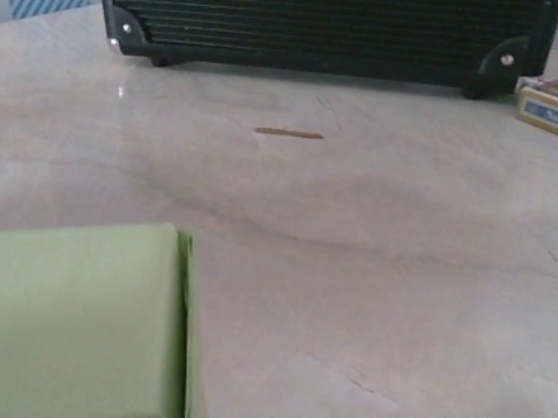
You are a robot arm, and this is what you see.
Between the spot at pixel [457, 211] and the spot at pixel [457, 354], how far is it? Use m. Answer: As the crow flies, the spot at pixel [457, 354] to the spot at pixel [457, 211] is 0.095m.
Taking the spot at pixel [457, 354] as the reference, how far behind it is the spot at pixel [218, 142] in depth? Use m. Answer: The distance from the camera to the spot at pixel [218, 142] exceeds that to the spot at pixel [457, 354] by 0.138m.
What's the camera depth reading for the spot at pixel [457, 211]? Use m. Answer: From the viewpoint of this photo, the spot at pixel [457, 211] is 0.284m away.
I need the actual distance from the spot at pixel [218, 142] to the spot at pixel [124, 87], not the on-screen one. Use m. Answer: The segment joining the spot at pixel [218, 142] and the spot at pixel [124, 87] has a length of 0.110m.
